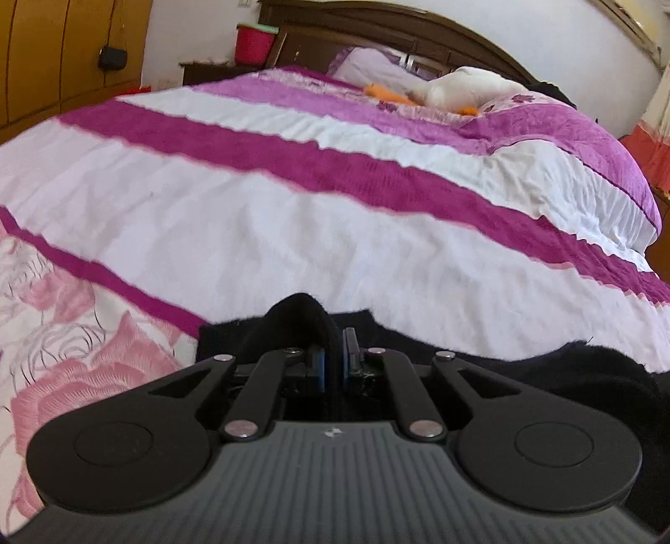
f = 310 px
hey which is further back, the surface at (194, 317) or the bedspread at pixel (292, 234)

bedspread at pixel (292, 234)

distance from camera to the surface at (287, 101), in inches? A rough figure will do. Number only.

32

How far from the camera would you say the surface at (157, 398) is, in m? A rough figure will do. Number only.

0.06

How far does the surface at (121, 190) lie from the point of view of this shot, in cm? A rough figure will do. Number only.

24

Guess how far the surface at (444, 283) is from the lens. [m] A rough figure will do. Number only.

0.24

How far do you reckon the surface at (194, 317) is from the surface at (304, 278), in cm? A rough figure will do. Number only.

8

